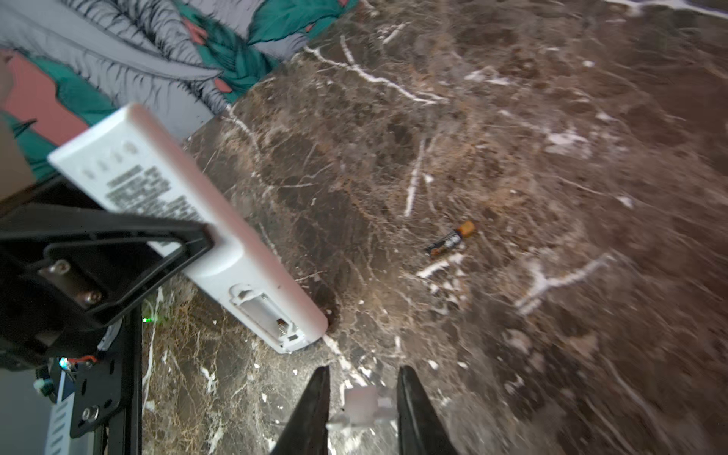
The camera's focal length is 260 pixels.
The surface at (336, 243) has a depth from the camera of 25 centimeters.
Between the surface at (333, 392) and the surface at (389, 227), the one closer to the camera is the surface at (333, 392).
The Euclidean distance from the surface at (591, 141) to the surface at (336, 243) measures 23 centimeters.
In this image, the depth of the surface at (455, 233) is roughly 21 centimeters.
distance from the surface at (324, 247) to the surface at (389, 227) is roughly 7 centimeters
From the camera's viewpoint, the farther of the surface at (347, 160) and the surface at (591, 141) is the surface at (347, 160).
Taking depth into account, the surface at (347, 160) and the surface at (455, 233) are 15 centimeters apart.
